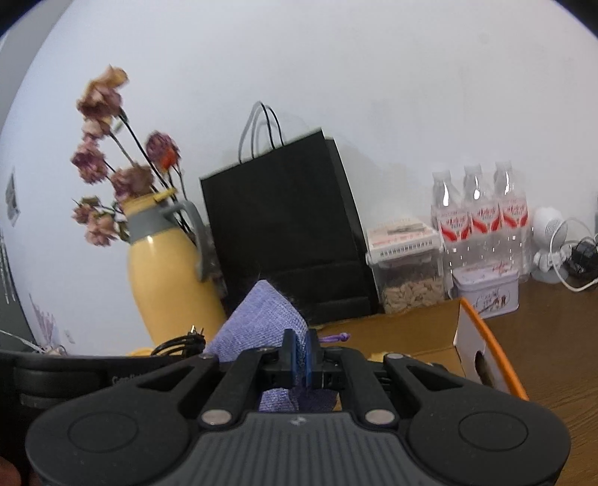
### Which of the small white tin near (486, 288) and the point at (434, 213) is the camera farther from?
The point at (434, 213).

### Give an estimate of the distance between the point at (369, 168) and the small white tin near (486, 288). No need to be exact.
About 29 cm.

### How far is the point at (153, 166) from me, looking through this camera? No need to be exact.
About 40 cm.

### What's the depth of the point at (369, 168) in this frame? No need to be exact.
About 47 cm.

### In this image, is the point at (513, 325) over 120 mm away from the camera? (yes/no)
Yes.

